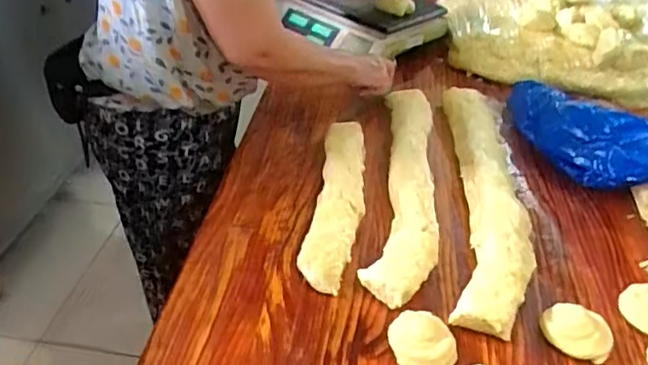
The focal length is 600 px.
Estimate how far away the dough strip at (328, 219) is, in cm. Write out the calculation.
Edges: (357, 122), (317, 291)
Real span ≈ 27.2 cm
Span in the image = √((357 - 317)² + (291 - 122)²) = 174 px
Distance from the camera = focal length · real span / span in the image = 600 · 27.2 / 174 = 93.8 cm
